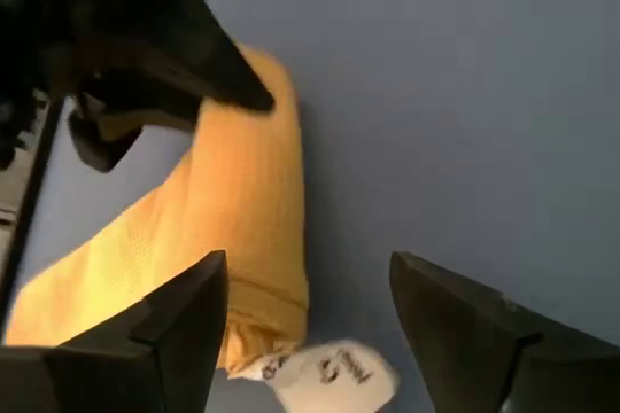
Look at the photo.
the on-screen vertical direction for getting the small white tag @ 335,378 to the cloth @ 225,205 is up
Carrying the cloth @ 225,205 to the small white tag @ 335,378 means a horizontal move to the right in the frame.
